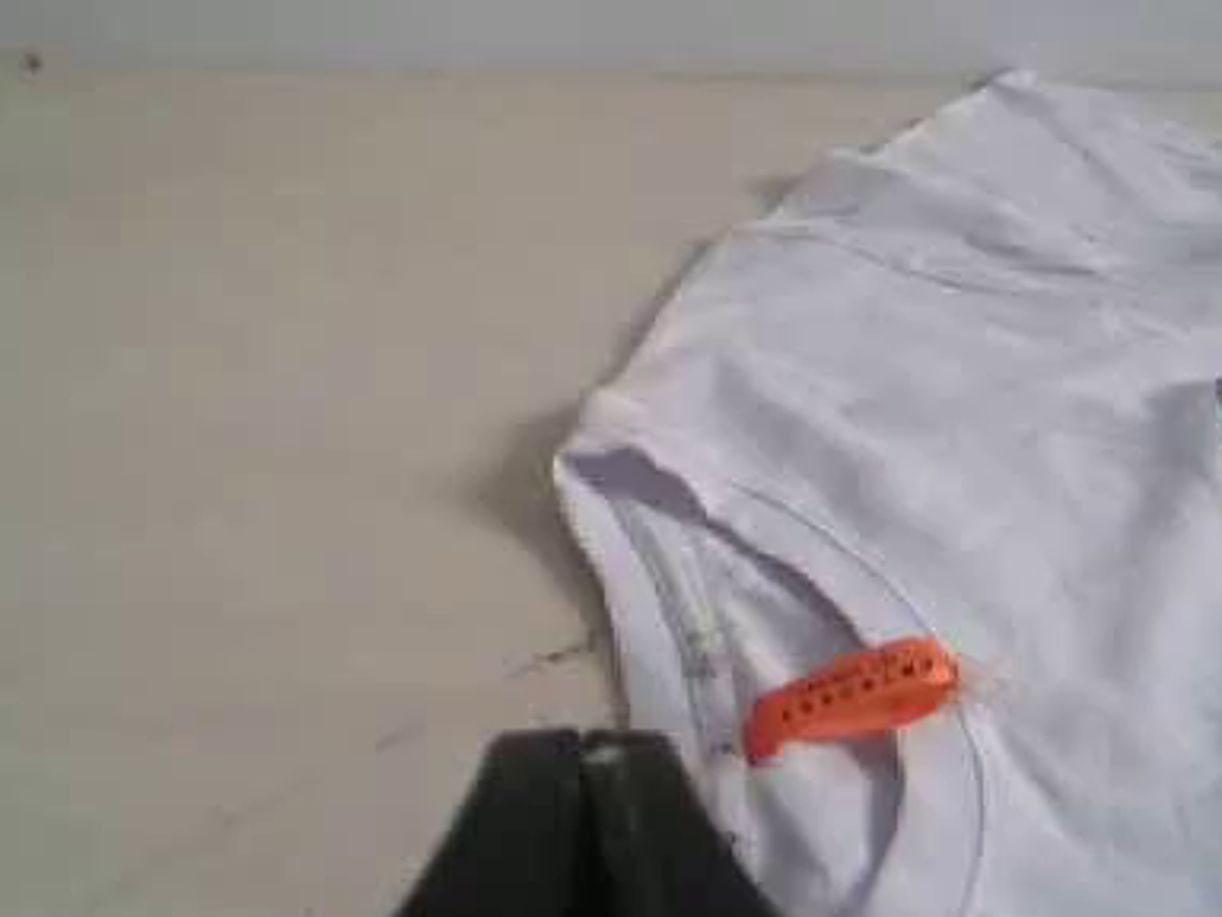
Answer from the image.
Which half of a mirrored copy of this photo contains the thin orange neck tag at column 879, row 689, right or left? Left
Of the left or right border of the picture, which does the thin orange neck tag at column 879, row 689 sit nearer to? Right
